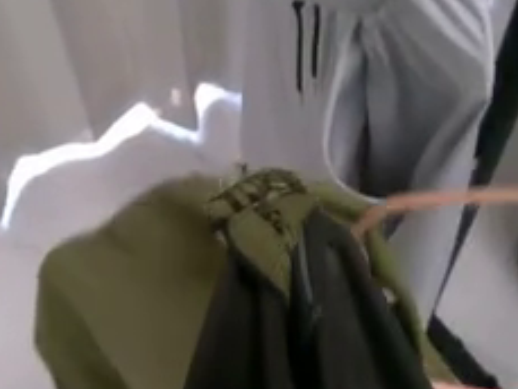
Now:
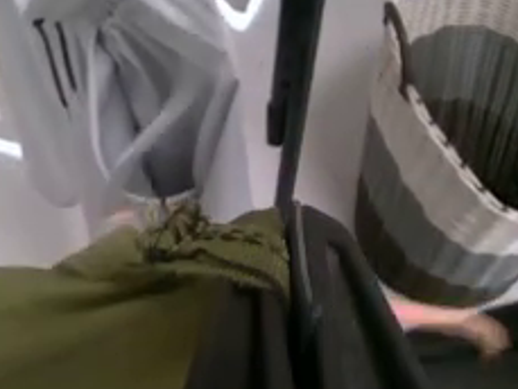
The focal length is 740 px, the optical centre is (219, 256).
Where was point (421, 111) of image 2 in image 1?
out of view
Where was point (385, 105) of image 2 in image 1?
out of view
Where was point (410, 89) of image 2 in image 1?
out of view
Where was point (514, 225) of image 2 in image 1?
out of view
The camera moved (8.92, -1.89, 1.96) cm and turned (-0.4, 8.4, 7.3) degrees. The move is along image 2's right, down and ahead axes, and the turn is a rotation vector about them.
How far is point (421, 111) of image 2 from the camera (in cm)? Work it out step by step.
Match in image 1: out of view, so can't triangulate
Estimated depth ≈ 93.6 cm
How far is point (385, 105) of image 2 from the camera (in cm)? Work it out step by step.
Match in image 1: out of view, so can't triangulate
Estimated depth ≈ 104.2 cm
